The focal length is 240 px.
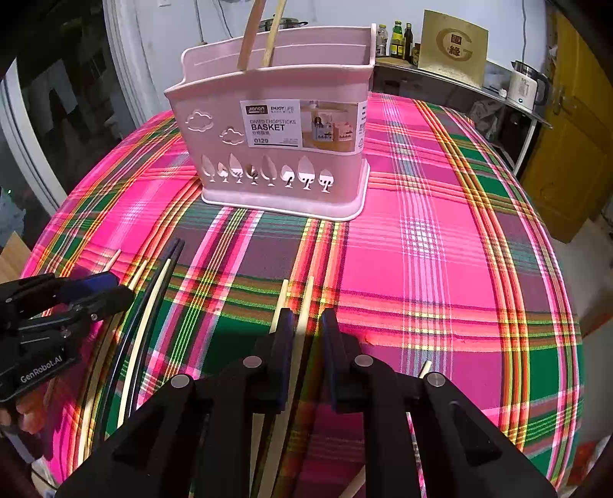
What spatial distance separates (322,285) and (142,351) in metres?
0.13

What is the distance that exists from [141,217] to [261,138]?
159mm

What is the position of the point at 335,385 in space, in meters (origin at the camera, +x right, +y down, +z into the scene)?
(0.010, 0.043, 0.070)

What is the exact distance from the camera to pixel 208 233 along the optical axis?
175 millimetres

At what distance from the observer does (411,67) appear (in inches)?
26.48

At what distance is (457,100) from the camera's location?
0.91 meters

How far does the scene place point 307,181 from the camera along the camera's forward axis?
0.16m

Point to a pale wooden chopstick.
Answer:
[303, 326]

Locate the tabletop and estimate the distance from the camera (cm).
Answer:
[441, 276], 13.7 cm

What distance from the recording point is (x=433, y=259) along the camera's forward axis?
145 millimetres

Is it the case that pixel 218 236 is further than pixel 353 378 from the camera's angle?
Yes

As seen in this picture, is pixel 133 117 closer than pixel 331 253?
No

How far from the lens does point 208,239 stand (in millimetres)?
171

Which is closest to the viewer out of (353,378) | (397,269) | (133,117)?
(353,378)

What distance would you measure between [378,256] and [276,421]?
0.12 meters

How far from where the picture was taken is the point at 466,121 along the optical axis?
12.90 inches

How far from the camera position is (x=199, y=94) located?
11.5cm

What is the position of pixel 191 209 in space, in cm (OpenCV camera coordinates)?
(-10.4, -4.4, 19.5)

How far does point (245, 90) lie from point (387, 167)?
0.516ft
